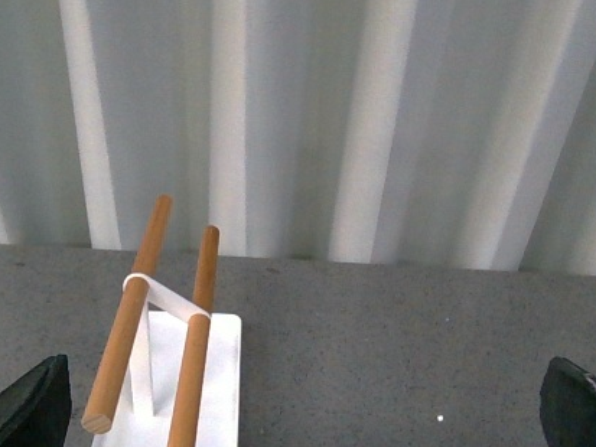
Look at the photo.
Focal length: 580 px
Query: Could you estimate how far pixel column 435, row 192 is from the camera? Give it in m. A rough figure will do. Leave out the unit.
Result: 0.68
Query: Could you estimate how far pixel column 272, row 244 is from the camera? Give it in m. A rough figure will do. Leave out the unit.
Result: 0.68
Query: Could you estimate how far pixel column 2, row 199 is from the camera? Give it in m. A rough figure will do. Leave out the unit.
Result: 0.63
Query: Could you estimate how far pixel column 9, row 329 is from the camera? Give it in m. A rough figure will do. Leave out the unit.
Result: 0.52
Query: Could you estimate how far pixel column 191, row 134 is from the camera? Give it in m. A rough figure will do. Leave out the unit.
Result: 0.63
Query: Could you estimate how far pixel column 233, row 205 is from the camera? Give it in m. A rough figure will do. Leave out the unit.
Result: 0.65
